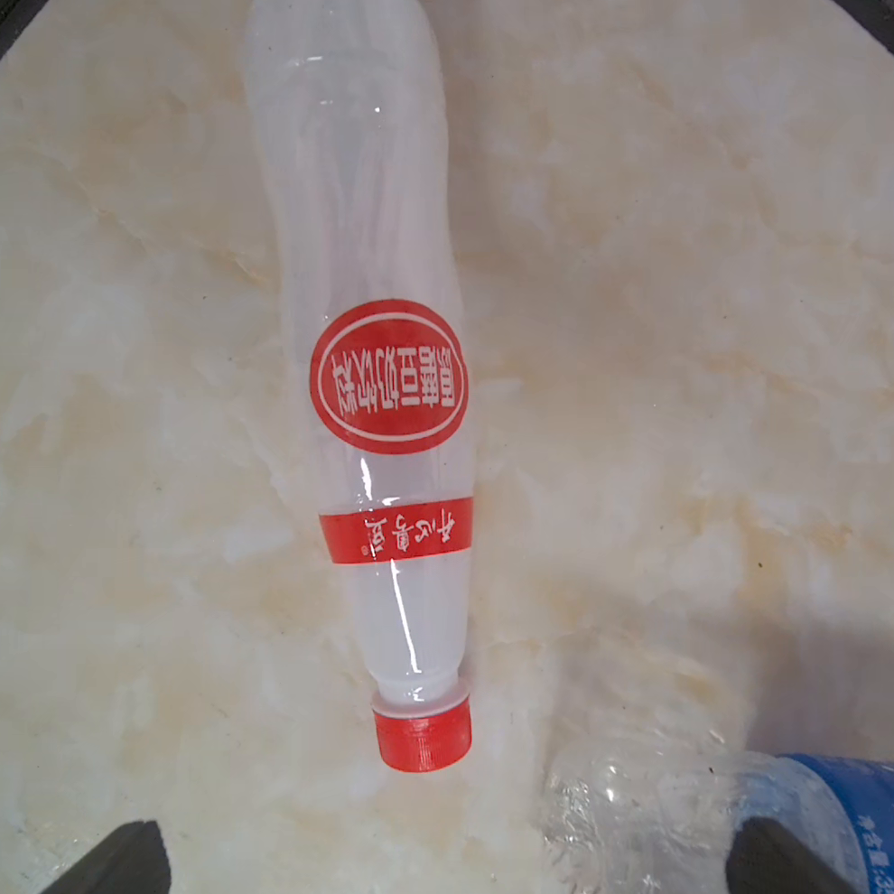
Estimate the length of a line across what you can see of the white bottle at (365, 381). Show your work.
Physical size ≈ 4.8 cm
Edges: (295, 390), (467, 370)
Apparent size = √((467 - 295)² + (390 - 370)²) = 173 px
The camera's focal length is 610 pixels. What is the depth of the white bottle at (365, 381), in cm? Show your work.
Distance from the camera = focal length × physical size / apparent size = 610 × 4.8 / 173 = 16.9 cm
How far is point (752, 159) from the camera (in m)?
0.23
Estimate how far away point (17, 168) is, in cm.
20.2
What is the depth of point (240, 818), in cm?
20.2
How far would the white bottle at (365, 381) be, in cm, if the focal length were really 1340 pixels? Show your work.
Distance from the camera = focal length × physical size / apparent size = 1340 × 4.8 / 173 = 37.2 cm
